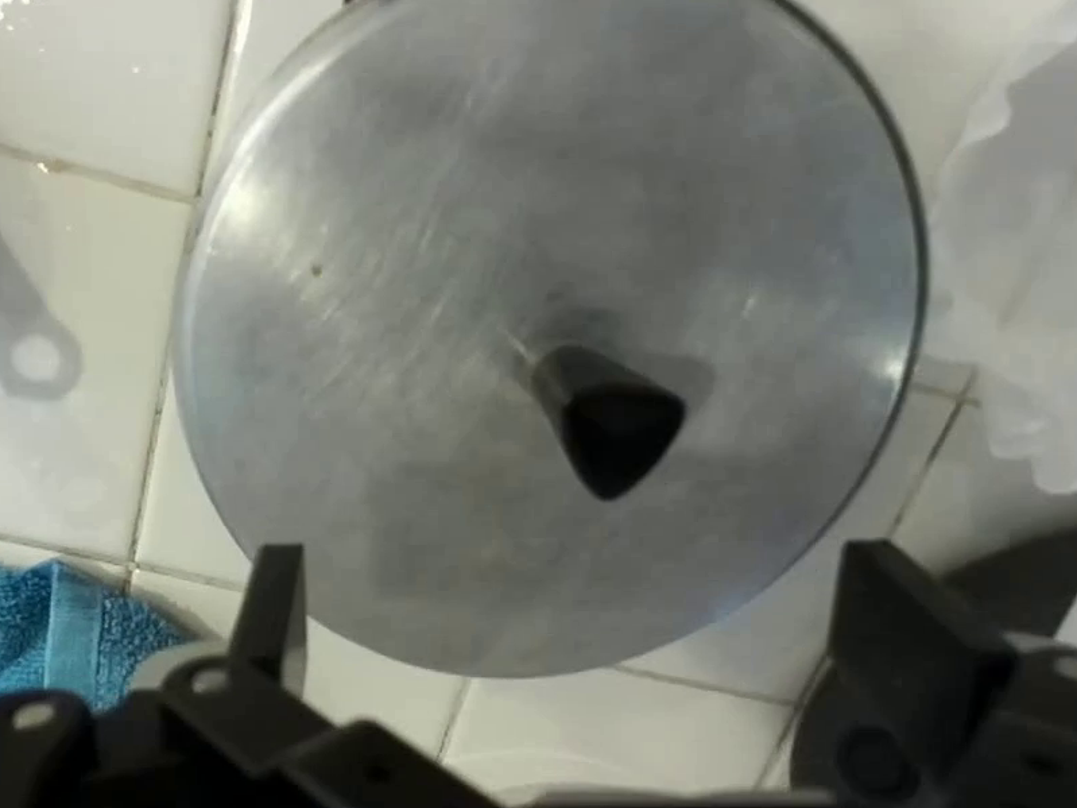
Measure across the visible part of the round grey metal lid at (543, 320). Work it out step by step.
Actual span ≈ 13.5 cm
Opposite edges: (179, 320), (919, 320)
Span in pixels = 919 − 179 = 740 px
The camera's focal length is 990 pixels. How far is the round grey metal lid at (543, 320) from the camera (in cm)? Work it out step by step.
Distance = focal length × actual span ÷ span in pixels = 990 × 13.5 ÷ 740 = 18.1 cm
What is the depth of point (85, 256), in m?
0.262
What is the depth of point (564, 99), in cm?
16.2
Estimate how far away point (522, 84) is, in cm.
16.0
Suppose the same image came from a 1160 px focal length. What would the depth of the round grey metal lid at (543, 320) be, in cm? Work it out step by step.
Distance = focal length × actual span ÷ span in pixels = 1160 × 13.5 ÷ 740 = 21.2 cm
